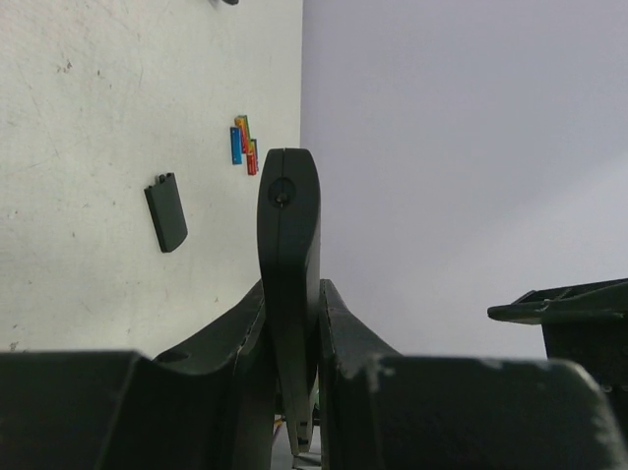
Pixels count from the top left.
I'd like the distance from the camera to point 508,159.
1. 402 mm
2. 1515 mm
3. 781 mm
3
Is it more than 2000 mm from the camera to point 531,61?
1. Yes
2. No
2
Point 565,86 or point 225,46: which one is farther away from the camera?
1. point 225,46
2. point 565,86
2
